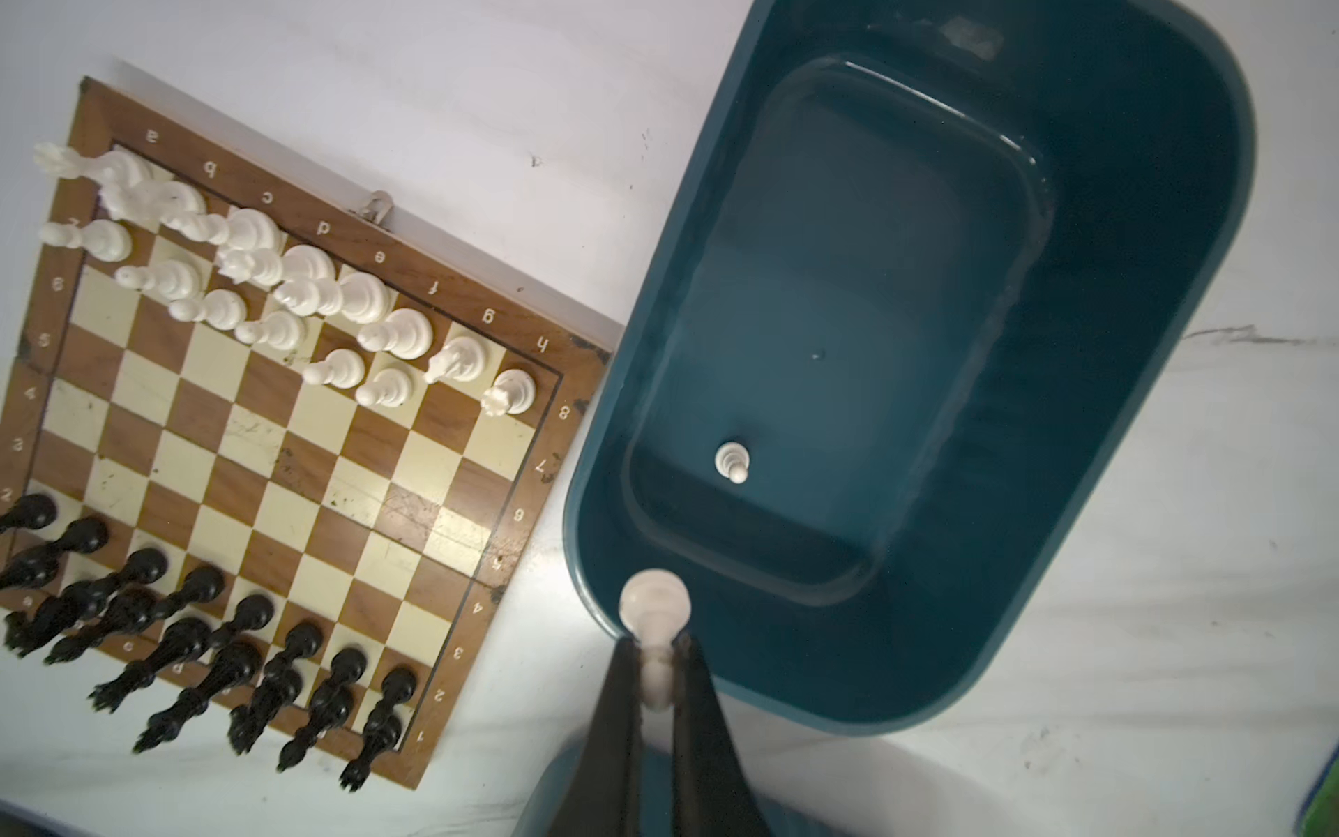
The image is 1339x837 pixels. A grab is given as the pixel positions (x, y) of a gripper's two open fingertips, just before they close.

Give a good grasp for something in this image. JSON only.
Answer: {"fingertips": [[184, 566], [215, 610]]}

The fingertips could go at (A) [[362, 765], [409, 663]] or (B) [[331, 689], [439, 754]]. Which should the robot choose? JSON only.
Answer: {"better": "A", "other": "blocked"}

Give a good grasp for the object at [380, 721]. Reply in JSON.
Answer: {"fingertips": [[347, 681], [413, 767]]}

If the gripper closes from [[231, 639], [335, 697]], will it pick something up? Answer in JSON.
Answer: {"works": false, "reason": "blocked"}

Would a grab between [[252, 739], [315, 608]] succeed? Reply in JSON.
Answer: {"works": true}

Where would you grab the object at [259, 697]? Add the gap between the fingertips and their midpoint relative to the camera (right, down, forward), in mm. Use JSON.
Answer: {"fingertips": [[257, 750], [319, 600]], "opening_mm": 85, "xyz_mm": [-175, 127, 225]}

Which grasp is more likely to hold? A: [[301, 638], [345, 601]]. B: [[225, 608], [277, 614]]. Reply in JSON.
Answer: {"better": "B", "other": "misses"}

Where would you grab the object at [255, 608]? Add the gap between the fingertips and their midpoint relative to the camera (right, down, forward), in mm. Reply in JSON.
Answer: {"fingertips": [[229, 594], [275, 633]], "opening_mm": 27, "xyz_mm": [-189, 97, 221]}

